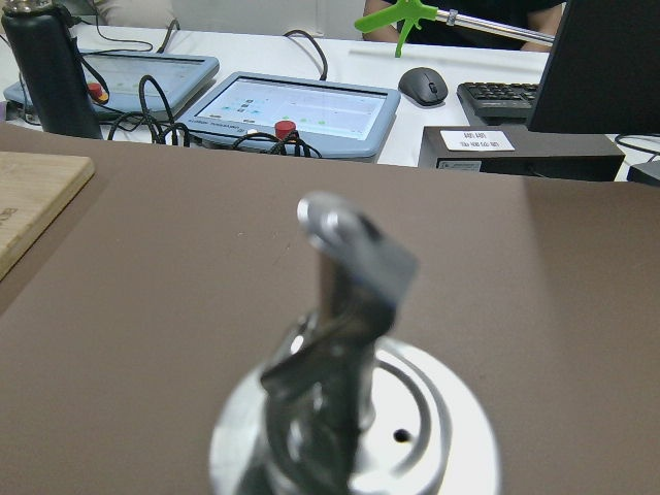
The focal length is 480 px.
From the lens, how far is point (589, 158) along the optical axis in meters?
0.562

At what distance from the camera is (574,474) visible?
24.3 cm

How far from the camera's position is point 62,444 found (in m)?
0.250

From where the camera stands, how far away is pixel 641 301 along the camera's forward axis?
33.6cm

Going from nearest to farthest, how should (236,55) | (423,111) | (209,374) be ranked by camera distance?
(209,374), (423,111), (236,55)

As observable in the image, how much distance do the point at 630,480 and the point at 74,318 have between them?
0.339 m

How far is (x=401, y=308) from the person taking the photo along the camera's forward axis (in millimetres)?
327

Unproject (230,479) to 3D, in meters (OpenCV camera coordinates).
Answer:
(-0.050, 0.117, 0.238)

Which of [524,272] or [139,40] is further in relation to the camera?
[139,40]

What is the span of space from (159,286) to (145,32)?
37.72 inches

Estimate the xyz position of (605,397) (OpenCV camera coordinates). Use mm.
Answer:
(160, 88, 277)

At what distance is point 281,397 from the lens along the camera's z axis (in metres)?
0.226

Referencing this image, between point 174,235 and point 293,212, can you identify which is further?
point 293,212

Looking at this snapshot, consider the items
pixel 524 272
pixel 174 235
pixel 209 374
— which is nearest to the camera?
pixel 209 374

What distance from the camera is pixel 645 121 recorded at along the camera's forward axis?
18.38 inches

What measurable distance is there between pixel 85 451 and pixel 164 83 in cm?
67.3

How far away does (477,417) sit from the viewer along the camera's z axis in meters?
0.267

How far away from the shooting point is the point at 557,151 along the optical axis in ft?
1.858

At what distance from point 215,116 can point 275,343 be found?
1.637ft

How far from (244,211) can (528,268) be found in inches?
9.12

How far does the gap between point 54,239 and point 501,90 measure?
0.708m

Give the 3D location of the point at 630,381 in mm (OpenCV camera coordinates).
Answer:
(180, 81, 286)

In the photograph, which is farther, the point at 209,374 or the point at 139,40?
the point at 139,40
